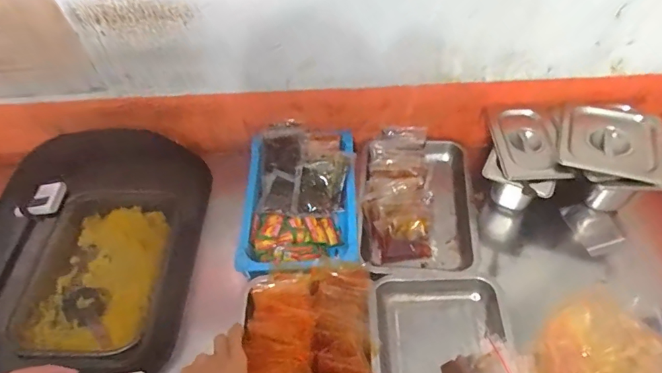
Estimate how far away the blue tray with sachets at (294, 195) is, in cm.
80.8
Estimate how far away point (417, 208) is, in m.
0.766
